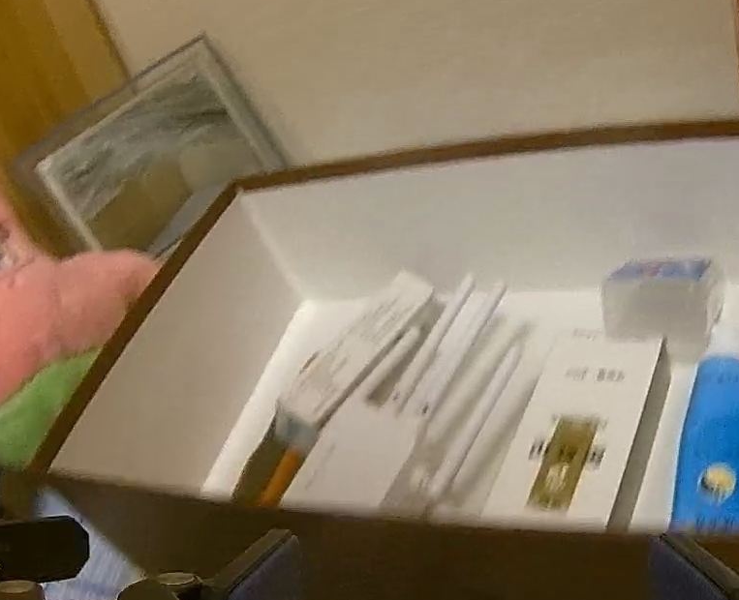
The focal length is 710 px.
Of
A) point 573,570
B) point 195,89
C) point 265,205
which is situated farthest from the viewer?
point 195,89

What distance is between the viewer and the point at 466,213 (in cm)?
43.9

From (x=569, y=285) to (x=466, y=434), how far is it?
135 mm

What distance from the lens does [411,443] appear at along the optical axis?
1.121ft

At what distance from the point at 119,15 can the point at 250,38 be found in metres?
0.154

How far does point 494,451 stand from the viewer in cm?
36.5

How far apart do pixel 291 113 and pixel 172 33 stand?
0.150 metres

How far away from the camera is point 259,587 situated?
10.6 cm

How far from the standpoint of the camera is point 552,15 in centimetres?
55.4

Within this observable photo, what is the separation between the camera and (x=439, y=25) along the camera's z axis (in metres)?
0.593

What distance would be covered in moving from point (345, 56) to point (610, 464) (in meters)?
0.469

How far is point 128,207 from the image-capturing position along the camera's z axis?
63.4cm

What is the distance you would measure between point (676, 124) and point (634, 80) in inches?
9.61

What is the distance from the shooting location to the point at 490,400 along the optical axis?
0.351 meters

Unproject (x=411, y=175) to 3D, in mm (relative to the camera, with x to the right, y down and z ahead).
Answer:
(24, -75, 435)

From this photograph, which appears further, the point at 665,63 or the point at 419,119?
the point at 419,119

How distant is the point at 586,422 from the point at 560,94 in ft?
1.200

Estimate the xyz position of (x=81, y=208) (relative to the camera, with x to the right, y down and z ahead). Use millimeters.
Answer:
(-259, -85, 612)

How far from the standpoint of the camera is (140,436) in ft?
1.314

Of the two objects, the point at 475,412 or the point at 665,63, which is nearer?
the point at 475,412

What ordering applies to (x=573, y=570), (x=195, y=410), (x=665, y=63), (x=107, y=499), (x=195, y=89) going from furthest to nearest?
(x=195, y=89) → (x=665, y=63) → (x=195, y=410) → (x=107, y=499) → (x=573, y=570)

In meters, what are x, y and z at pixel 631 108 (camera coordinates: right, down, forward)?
(0.221, -0.170, 0.583)

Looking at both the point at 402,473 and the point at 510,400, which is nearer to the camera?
the point at 402,473
